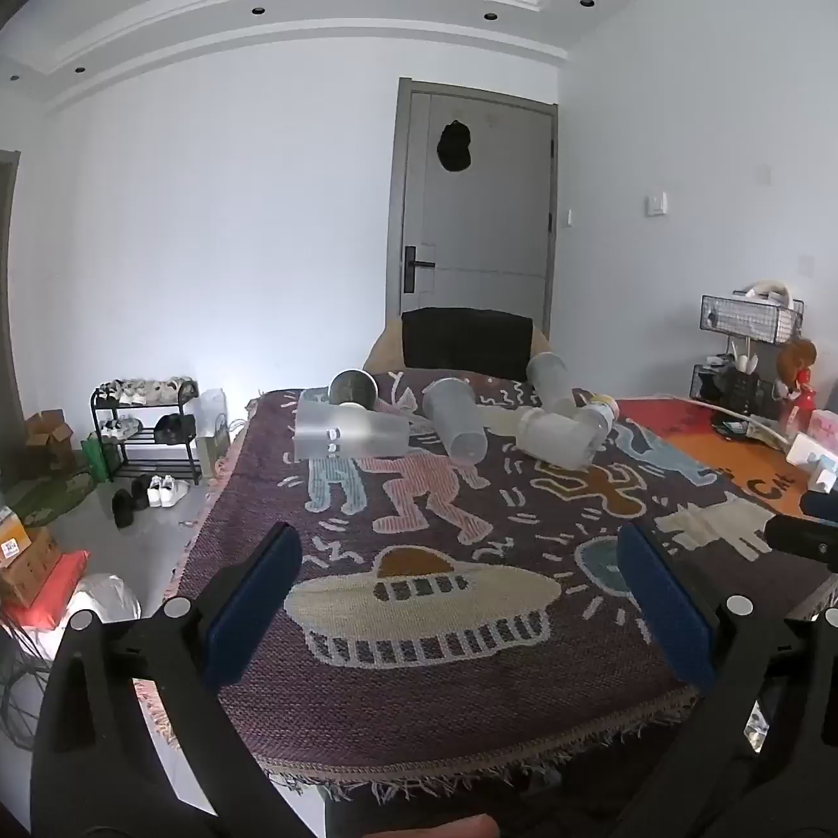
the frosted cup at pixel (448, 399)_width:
3 inches
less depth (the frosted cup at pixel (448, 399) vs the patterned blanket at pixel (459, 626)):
The patterned blanket
